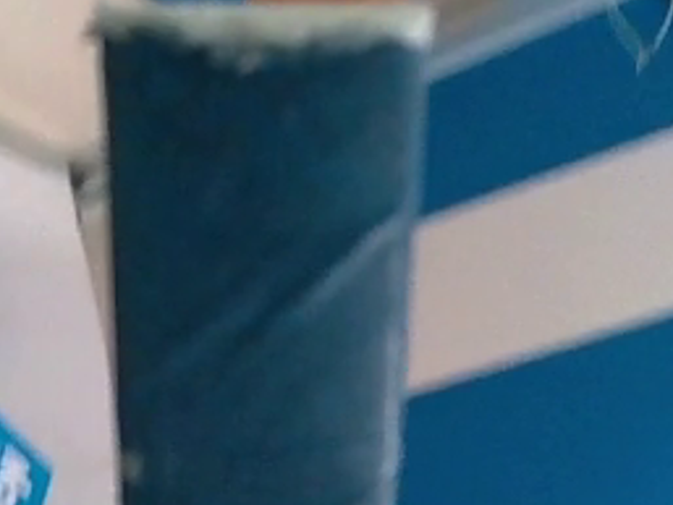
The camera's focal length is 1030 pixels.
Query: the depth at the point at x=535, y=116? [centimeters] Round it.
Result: 72 cm
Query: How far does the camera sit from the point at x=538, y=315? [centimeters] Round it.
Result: 69 cm
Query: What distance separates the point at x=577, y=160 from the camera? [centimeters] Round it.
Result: 71 cm
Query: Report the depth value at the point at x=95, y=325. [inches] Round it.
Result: 27 in
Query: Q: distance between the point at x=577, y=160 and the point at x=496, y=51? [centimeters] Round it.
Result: 10 cm
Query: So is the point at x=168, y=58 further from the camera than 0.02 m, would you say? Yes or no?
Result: yes
